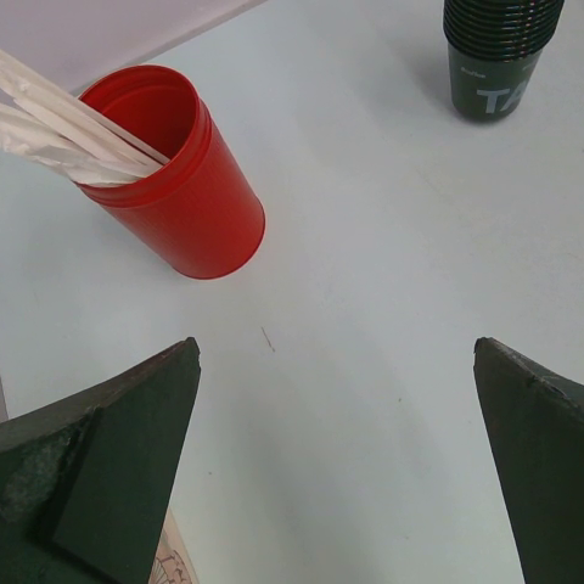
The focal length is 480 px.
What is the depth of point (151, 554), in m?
0.113
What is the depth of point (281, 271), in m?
0.441
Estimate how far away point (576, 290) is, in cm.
39.4
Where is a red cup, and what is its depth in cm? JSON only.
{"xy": [196, 212], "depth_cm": 35.3}
